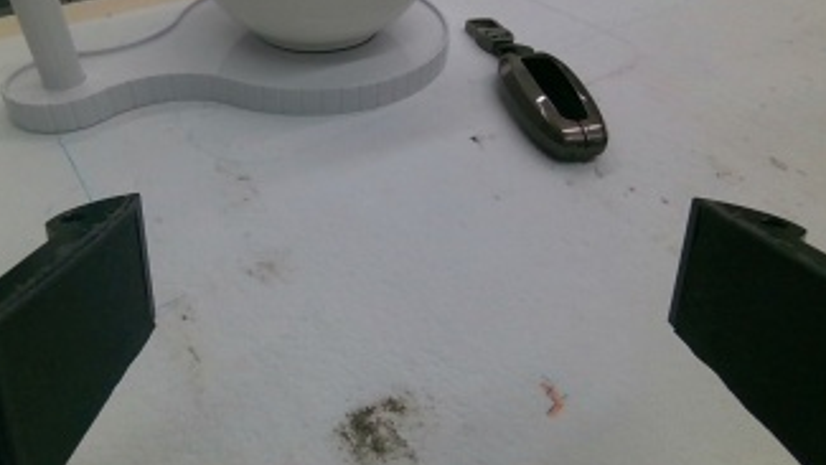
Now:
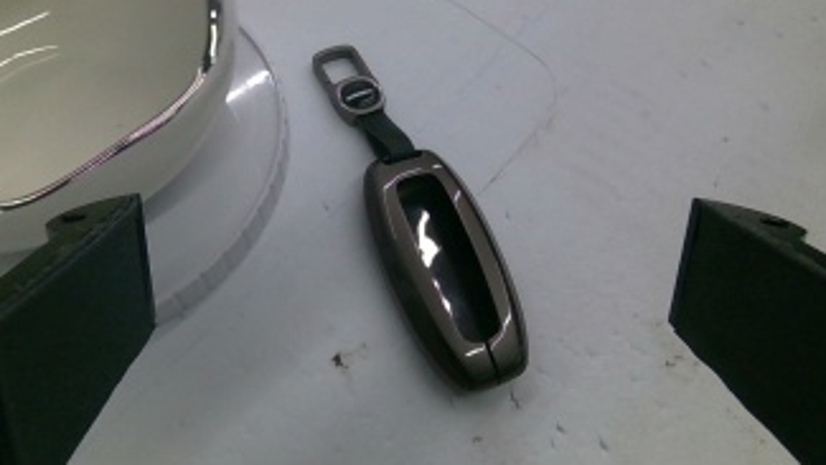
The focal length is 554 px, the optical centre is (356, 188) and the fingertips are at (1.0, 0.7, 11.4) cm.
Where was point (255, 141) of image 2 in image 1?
[426, 41]
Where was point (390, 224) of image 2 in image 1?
[515, 74]
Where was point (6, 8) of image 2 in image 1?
out of view
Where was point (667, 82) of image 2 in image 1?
[725, 60]
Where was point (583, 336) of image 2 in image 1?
[651, 154]
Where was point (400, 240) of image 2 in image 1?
[521, 79]
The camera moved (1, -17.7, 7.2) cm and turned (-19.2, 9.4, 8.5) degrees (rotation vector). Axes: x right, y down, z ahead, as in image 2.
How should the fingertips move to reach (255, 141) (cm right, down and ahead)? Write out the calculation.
Match in image 1: (426, 41)
Lens distortion: small
Corrected for the turn = (426, 41) rotated by (19.2, -9.4, -8.5) degrees = (297, -189)
Shift in y = -189 - 141 = -330 px
Pixels from centre = -189 - 188 = -377 px
Depth = (focal length · move down - pixels from centre · move ahead) / shift = (554 · (-17.7) - (-377) · 7.2) / (-330) = (-9805.8 - (-2714.4)) / (-330) = -7091.4 / (-330) = 21.5 cm
Right of the camera = (x - centre x) · depth / focal length = (255 - 356) · 21.5 / 554 = -3.9 cm
Down from the camera = (y - centre y) · depth / focal length = (141 - 188) · 21.5 / 554 = -1.8 cm
Offset = (right, down, depth) - fingertips = (-3.9, -1.8, 21.5) - (1.0, 0.7, 11.4) = (-4.9, -2.5, 10.1) cm
Between the fingers? no
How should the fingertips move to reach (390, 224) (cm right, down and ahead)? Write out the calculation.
Match in image 1: (515, 74)
Lens distortion: small
Corrected for the turn = (515, 74) rotated by (19.2, -9.4, -8.5) degrees = (400, -154)
Shift in y = -154 - 224 = -378 px
Pixels from centre = -154 - 188 = -342 px
Depth = (focal length · move down - pixels from centre · move ahead) / shift = (554 · (-17.7) - (-342) · 7.2) / (-378) = (-9805.8 - (-2462.4)) / (-378) = -7343.4 / (-378) = 19.4 cm
Right of the camera = (x - centre x) · depth / focal length = (390 - 356) · 19.4 / 554 = 1.2 cm
Down from the camera = (y - centre y) · depth / focal length = (224 - 188) · 19.4 / 554 = 1.3 cm
Offset = (right, down, depth) - fingertips = (1.2, 1.3, 19.4) - (1.0, 0.7, 11.4) = (0.2, 0.6, 8.0) cm
Between the fingers? no
